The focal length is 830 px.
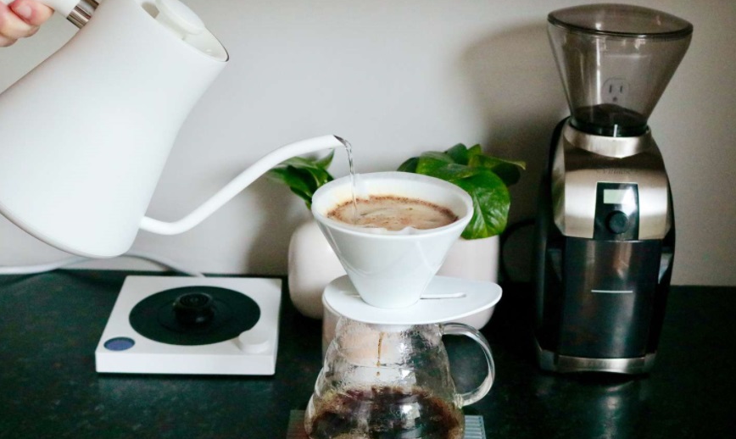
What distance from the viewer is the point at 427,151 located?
4.16 ft

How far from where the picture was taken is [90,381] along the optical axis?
1.09 metres

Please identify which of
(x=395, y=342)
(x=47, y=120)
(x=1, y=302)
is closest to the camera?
(x=47, y=120)

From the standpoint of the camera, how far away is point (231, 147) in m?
1.29

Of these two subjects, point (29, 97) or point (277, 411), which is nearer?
point (29, 97)

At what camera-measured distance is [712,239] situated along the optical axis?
1.34 meters

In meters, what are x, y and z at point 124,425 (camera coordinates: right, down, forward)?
(-0.30, 0.25, 1.01)

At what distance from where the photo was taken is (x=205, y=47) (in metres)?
0.81

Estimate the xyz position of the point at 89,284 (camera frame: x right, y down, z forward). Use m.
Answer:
(-0.45, 0.10, 1.33)

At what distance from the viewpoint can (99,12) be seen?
0.75m

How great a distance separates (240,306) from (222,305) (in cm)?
3

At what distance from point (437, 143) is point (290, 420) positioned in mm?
501

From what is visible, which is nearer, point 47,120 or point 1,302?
point 47,120

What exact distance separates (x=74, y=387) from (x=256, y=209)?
1.32 ft

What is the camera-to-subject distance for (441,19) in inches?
47.9

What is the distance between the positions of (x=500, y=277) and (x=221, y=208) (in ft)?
1.54

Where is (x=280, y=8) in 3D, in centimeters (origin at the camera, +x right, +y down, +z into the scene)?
(-13, -31, 121)

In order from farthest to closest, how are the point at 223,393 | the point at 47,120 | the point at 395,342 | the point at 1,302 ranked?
the point at 1,302 > the point at 223,393 > the point at 395,342 > the point at 47,120

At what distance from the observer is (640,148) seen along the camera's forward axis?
1069 millimetres

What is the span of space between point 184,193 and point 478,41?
52 centimetres

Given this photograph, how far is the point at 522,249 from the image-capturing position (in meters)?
1.36

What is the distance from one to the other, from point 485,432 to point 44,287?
0.74 m
